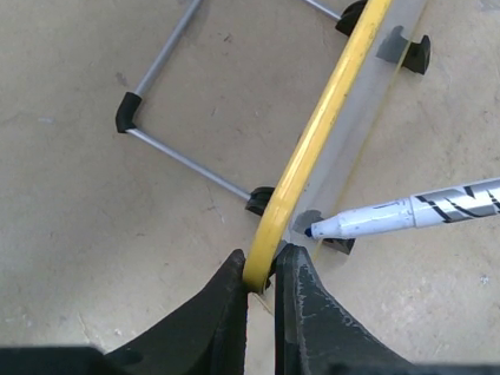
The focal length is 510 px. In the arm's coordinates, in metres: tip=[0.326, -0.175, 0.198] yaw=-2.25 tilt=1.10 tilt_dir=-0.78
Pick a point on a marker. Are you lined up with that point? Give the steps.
Marker: pixel (482, 198)
Going straight down, the gripper lands at: (270, 256)
Error right in the image ≈ 0.053 m
Error up in the image ≈ 0.014 m
Image right, in the arm's axes = (cos(yaw), sin(yaw)) = (cos(-2.25), sin(-2.25)) = (-0.628, -0.778)
Image up, in the arm's axes = (-sin(yaw), cos(yaw)) = (0.778, -0.628)
Move = error right × image right + error up × image up = 0.053 × (-0.628, -0.778) + 0.014 × (0.778, -0.628) = (-0.022, -0.050) m
Target = tip + move = (0.326, -0.175) + (-0.022, -0.050) = (0.304, -0.225) m
Length of the move = √((-0.022)² + (-0.050)²) = 0.055 m
Lined up (within 0.02 m)? 0.055 ≥ 0.02, so no
